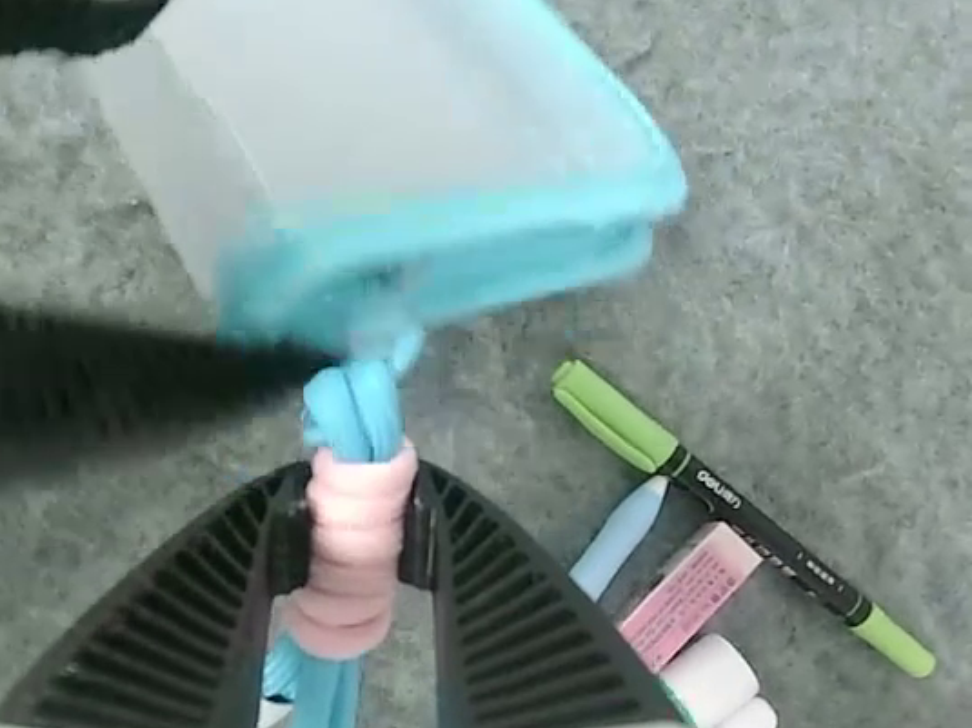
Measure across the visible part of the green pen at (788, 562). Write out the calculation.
Real size ≈ 14.4 cm
Edges: (555, 370), (926, 676)
Size in the image = sqrt((926 - 555)^2 + (676 - 370)^2) = 481 px
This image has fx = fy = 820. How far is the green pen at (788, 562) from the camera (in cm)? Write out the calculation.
Distance from the camera = focal length * real size / size in the image = 820 * 14.4 / 481 = 24.5 cm
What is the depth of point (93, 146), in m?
0.25
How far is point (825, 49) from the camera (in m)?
0.26
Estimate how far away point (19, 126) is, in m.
0.25
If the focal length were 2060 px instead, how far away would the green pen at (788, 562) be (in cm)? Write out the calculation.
Distance from the camera = focal length * real size / size in the image = 2060 * 14.4 / 481 = 61.7 cm
